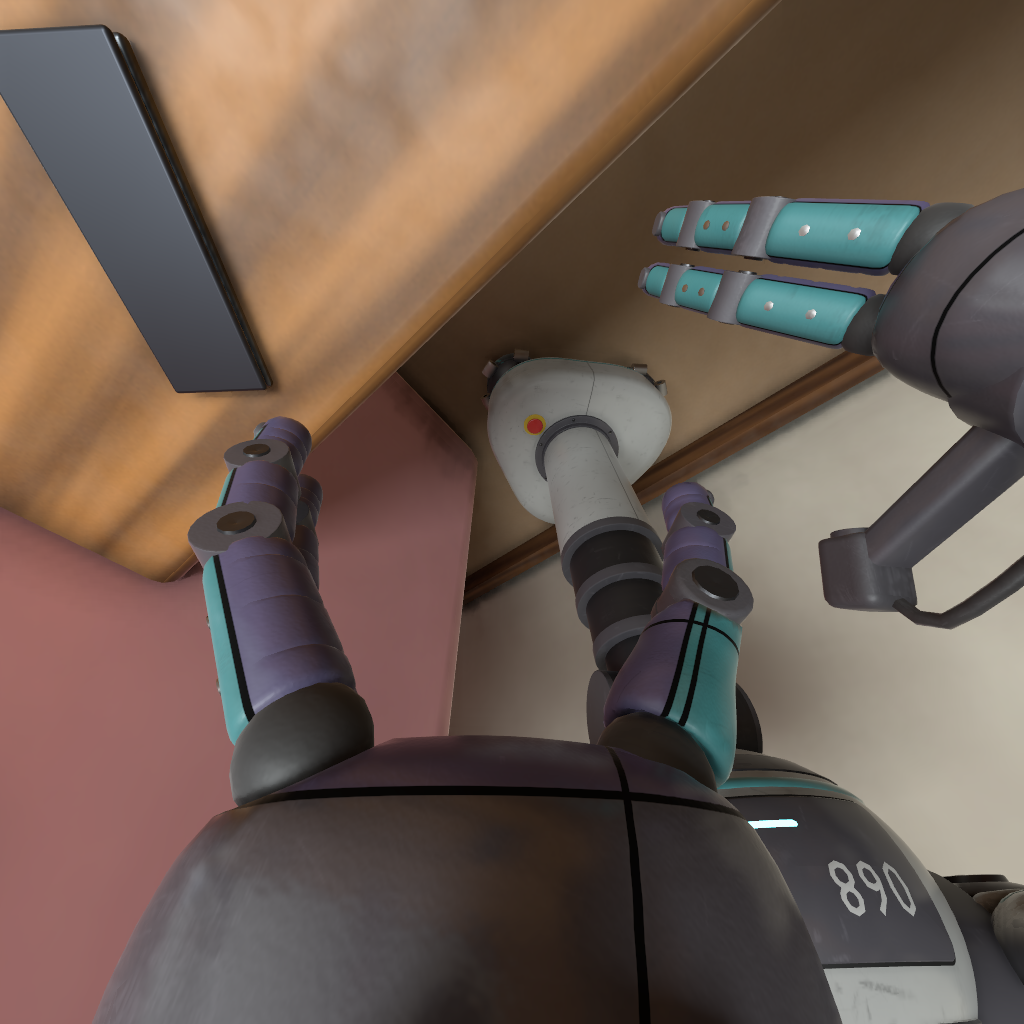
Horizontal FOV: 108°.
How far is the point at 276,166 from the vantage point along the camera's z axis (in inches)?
6.29

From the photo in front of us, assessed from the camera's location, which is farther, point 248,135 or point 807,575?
point 807,575

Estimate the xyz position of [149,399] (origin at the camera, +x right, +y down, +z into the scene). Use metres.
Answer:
(-0.216, -0.067, 0.219)

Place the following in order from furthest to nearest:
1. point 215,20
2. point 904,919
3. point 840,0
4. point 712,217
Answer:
point 840,0 → point 904,919 → point 215,20 → point 712,217

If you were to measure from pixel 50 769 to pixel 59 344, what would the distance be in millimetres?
252

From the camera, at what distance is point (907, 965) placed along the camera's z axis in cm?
17.7

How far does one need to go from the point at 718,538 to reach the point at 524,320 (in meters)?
0.950

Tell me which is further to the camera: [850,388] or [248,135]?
[850,388]

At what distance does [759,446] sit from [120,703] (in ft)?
4.188

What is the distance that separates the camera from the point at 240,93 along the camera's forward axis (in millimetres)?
147

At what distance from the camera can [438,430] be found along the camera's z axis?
938 mm

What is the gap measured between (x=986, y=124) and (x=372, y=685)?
1465 mm

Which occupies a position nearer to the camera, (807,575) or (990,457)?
(990,457)

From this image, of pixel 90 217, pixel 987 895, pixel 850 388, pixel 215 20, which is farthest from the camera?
pixel 850 388

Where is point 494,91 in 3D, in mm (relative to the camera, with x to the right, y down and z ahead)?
(-7, -169, 148)

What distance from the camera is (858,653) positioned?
24.47 inches

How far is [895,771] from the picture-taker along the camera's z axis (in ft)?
1.699

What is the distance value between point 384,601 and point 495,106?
0.486 metres

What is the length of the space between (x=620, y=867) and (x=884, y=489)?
1.055 meters

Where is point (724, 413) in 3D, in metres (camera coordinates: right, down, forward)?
(0.610, -0.283, 1.055)

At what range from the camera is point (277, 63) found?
0.142 m

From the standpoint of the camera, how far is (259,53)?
141mm

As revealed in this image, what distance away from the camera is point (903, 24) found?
0.635m
